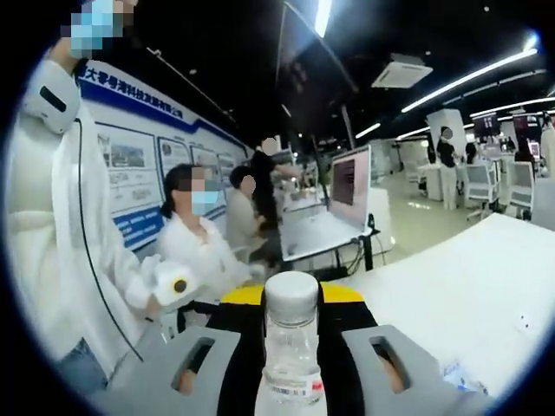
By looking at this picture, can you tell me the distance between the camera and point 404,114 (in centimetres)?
399.3

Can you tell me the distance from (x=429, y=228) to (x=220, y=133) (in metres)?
4.512

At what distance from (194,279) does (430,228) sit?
2.994 meters

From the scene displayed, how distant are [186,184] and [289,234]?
437mm

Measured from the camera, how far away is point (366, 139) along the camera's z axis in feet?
15.597

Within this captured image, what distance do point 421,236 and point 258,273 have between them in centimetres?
230.9

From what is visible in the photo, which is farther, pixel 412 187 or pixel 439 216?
pixel 412 187

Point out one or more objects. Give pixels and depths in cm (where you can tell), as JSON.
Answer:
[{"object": "computer monitor", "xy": [349, 182], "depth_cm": 58.6}, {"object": "white coat", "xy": [52, 243]}]

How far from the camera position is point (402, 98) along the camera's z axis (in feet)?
11.306

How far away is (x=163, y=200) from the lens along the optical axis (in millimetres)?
1660

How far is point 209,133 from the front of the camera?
3.205 meters

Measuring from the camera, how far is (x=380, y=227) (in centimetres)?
188.7

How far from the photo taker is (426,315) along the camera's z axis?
26.2 centimetres

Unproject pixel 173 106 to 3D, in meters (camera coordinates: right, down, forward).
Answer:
(-1.645, -1.393, 1.997)

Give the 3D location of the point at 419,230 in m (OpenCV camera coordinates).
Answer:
(1.977, 0.416, 2.220)

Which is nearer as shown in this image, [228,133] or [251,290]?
[251,290]

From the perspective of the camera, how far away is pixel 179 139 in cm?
215.0

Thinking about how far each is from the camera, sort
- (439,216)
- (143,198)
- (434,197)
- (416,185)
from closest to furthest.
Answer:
(143,198), (439,216), (434,197), (416,185)
